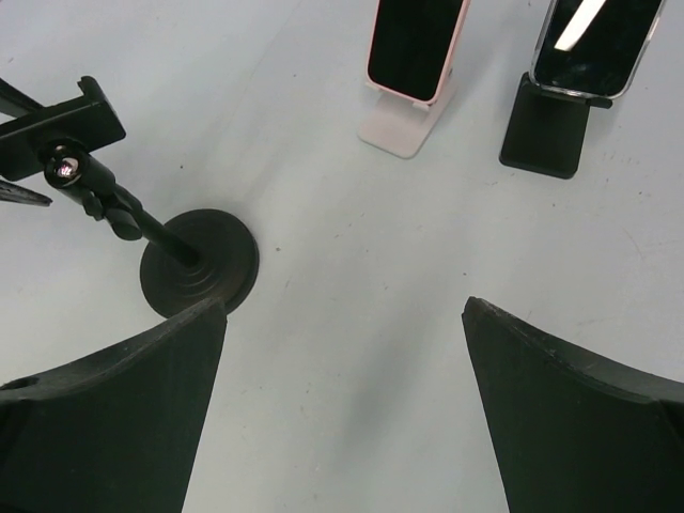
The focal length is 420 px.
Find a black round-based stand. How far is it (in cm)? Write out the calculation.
Position in the image: (224, 271)
Edge pixels: (141, 265), (259, 259)
Size in the image = √((259 - 141)² + (265 - 259)²) = 118 px
True size ≈ 11.4 cm
Depth = focal length × true size / size in the image = 420 × 11.4 / 118 = 40.6 cm
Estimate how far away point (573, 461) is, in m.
0.078
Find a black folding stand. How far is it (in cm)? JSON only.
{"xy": [200, 257], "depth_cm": 38.0}
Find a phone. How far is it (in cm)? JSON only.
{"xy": [417, 32], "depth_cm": 34.3}
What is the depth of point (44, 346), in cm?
38.8
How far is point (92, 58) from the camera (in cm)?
52.6
